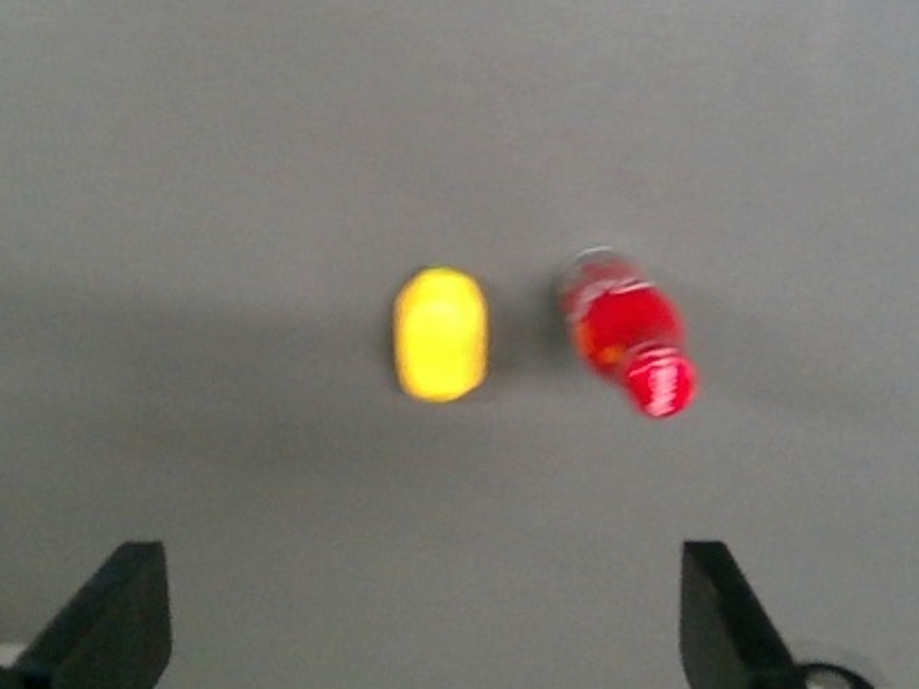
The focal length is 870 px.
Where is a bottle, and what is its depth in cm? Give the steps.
Location: (626, 326)
Endpoints: (593, 370), (665, 298)
Size in the image = sqrt((665 - 593)**2 + (370 - 298)**2) = 102 px
Physical size ~ 5.0 cm
Depth = focal length * physical size / size in the image = 870 * 5.0 / 102 = 42.6 cm
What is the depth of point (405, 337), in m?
0.49
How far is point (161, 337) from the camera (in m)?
0.53
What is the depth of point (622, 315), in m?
0.41
